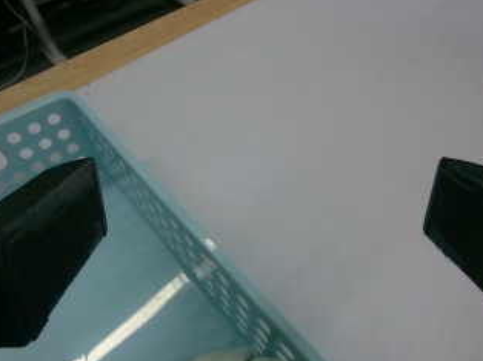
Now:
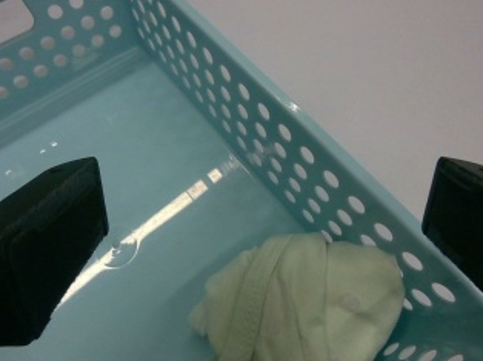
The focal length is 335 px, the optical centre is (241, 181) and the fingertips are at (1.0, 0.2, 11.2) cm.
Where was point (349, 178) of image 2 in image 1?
[253, 305]
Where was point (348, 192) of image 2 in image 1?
[256, 315]
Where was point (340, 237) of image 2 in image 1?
[265, 351]
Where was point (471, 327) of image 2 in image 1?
out of view
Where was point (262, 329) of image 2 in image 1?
out of view
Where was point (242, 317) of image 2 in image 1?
out of view
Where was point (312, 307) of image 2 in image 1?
out of view
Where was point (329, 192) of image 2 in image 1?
[246, 312]
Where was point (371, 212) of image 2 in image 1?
[275, 334]
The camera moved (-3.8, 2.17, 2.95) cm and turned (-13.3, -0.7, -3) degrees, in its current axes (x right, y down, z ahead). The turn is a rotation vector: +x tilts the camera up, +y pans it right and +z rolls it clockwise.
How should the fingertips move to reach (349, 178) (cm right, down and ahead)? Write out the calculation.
In image 1: (253, 305)
Lens distortion: small
Without the rotation = (253, 305) rotated by (13.3, 0.7, 3) degrees = (252, 223)
Parallax in x = 252 - 349 = -97 px
Pixels from centre = 252 - 241 = 11 px
Depth = (focal length * move right - pixels from centre * move ahead) / parallax = (335 * (-3.8) - 11 * 2.95) / (-97) = (-1273 - 32.45) / (-97) = -1305.45 / (-97) = 13.5 cm
Right of the camera = (x - centre x) * depth / focal length = (349 - 241) * 13.5 / 335 = 4.4 cm
Down from the camera = (y - centre y) * depth / focal length = (178 - 181) * 13.5 / 335 = -0.1 cm
From the fingertips = (right, down, depth) - fingertips = (4.4, -0.1, 13.5) - (1.0, 0.2, 11.2) = (3.4, -0.3, 2.3) cm
Would closing now pinch that exact spot? no
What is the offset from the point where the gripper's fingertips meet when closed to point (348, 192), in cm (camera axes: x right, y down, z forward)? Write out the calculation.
In image 1: (256, 315)
Lens distortion: small
Without the rotation = (256, 315) rotated by (13.3, 0.7, 3) degrees = (254, 232)
Parallax in x = 254 - 348 = -94 px
Pixels from centre = 254 - 241 = 13 px
Depth = (focal length * move right - pixels from centre * move ahead) / parallax = (335 * (-3.8) - 13 * 2.95) / (-94) = (-1273 - 38.35) / (-94) = -1311.35 / (-94) = 14.0 cm
Right of the camera = (x - centre x) * depth / focal length = (348 - 241) * 14.0 / 335 = 4.5 cm
Down from the camera = (y - centre y) * depth / focal length = (192 - 181) * 14.0 / 335 = 0.5 cm
From the fingertips = (right, down, depth) - fingertips = (4.5, 0.5, 14.0) - (1.0, 0.2, 11.2) = (3.5, 0.3, 2.8) cm
Would closing now pinch that exact spot? no
